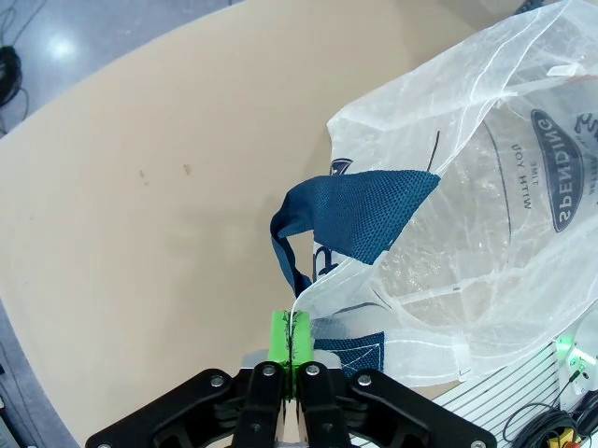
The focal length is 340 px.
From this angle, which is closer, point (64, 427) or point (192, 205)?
point (192, 205)

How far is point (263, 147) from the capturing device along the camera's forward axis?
0.382 m

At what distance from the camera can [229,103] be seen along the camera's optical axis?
0.379 metres

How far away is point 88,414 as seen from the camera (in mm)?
384

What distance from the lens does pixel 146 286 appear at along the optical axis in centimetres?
38.2

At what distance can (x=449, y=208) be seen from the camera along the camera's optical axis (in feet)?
1.201

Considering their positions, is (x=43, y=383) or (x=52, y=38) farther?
(x=52, y=38)

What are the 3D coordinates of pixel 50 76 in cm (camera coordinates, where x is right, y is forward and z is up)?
(-117.9, 117.7, 72.8)

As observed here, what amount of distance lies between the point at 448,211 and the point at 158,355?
0.397m

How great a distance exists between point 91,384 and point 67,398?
65 mm

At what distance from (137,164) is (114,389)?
1.011 feet

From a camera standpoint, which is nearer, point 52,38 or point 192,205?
point 192,205

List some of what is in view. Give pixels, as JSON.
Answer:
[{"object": "navy handle", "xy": [361, 214]}]

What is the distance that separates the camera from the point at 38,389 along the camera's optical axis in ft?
3.995

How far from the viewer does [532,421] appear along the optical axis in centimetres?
57.9

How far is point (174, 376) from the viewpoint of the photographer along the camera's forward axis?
1.274ft

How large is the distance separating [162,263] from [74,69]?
1410 mm

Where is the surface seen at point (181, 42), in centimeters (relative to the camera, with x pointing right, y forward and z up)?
(-15.1, 37.2, 24.1)
